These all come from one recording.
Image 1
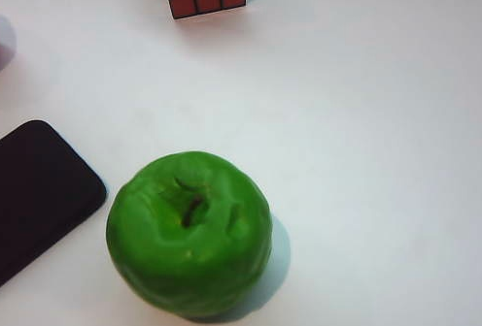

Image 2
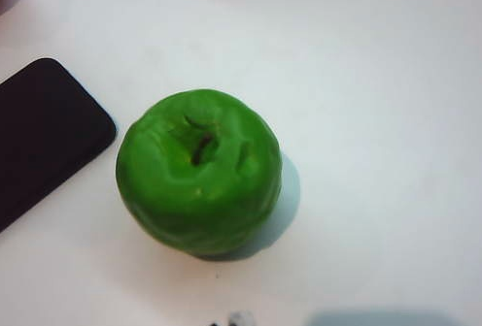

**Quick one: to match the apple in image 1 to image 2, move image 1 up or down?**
up

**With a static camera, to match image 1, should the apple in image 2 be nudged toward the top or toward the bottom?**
toward the bottom

